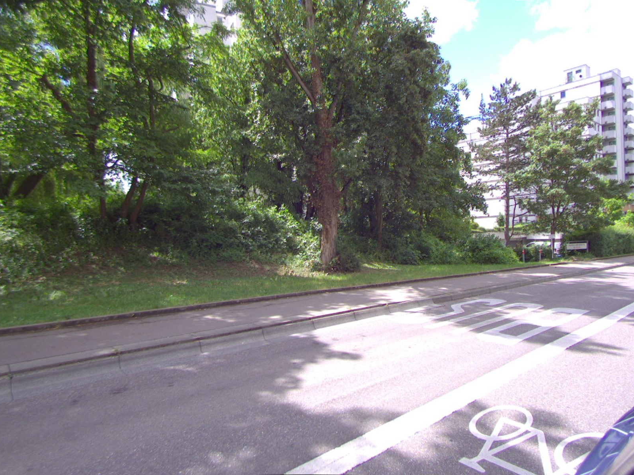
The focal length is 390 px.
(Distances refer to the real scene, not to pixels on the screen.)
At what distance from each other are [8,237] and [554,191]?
25535 mm

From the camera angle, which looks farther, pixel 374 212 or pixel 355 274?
pixel 374 212

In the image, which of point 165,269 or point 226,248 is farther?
point 226,248

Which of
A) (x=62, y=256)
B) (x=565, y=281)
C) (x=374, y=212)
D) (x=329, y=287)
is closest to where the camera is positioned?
(x=329, y=287)

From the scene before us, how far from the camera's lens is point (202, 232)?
14393 mm

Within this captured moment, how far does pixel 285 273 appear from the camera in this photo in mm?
11674

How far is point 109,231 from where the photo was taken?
12.7 metres

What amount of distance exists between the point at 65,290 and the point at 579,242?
27.0 metres

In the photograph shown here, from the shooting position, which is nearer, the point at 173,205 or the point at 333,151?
the point at 333,151

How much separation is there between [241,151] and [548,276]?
48.0ft

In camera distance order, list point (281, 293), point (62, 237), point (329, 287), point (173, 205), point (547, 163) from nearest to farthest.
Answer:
point (281, 293) → point (329, 287) → point (62, 237) → point (173, 205) → point (547, 163)

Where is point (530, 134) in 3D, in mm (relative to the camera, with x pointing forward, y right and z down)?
(24300, 13049, -6037)

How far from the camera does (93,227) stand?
1252cm

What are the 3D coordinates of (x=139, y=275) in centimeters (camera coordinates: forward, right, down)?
(1056, -482, 99)

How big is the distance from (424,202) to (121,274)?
18593 millimetres

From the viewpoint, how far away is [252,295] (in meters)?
8.19

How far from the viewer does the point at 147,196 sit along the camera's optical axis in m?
14.6

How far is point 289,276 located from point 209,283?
2.28 meters

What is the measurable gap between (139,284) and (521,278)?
437 inches

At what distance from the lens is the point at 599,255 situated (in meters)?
24.9

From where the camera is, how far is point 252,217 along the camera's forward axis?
48.2 feet

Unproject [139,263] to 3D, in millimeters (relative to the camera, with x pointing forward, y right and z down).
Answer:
(11454, -5229, 719)

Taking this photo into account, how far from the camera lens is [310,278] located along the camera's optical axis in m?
11.2
